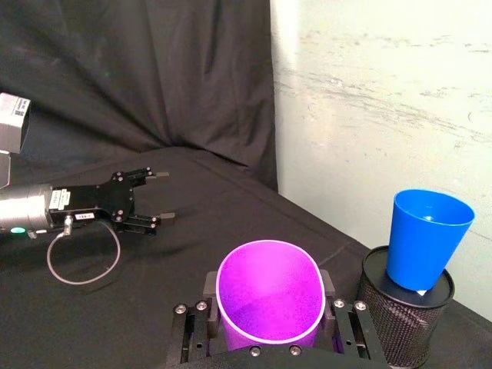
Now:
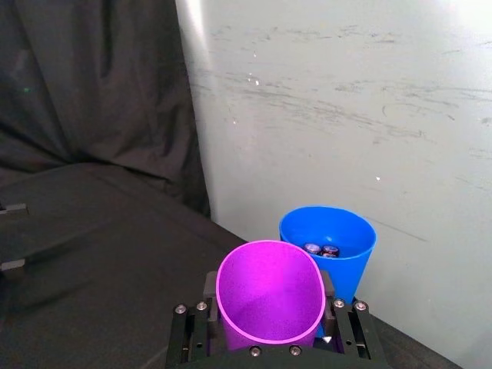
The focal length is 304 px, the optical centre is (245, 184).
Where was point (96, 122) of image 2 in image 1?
[195, 112]
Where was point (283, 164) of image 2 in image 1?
[357, 161]
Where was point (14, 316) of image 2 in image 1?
[152, 257]
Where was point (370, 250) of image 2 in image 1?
[468, 221]
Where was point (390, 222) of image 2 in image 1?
hidden
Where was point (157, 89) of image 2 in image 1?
[248, 86]
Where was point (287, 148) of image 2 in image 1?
[363, 146]
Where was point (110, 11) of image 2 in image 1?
[218, 18]
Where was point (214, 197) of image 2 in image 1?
[283, 188]
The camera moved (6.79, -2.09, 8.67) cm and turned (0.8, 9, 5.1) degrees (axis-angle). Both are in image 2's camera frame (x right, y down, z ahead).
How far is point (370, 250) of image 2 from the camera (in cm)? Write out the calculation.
Match in image 1: (468, 221)
Lens distortion: small
Corrected for the turn = (468, 221) rotated by (-0.8, -9, -5.1) degrees = (404, 206)
Parallax in y = 206 − 250 = -44 px
Pixels from centre = 206 − 184 = 22 px
Depth = (focal length × move down − pixels from centre × move ahead) ÷ parallax = (304 × (-2.09) − 22 × 8.67) ÷ (-44) = (-635.36 − 190.74) ÷ (-44) = -826.1 ÷ (-44) = 18.8 cm
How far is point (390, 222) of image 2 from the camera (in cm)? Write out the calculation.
Match in image 1: hidden, so can't triangulate
Estimated depth ≈ 58.1 cm
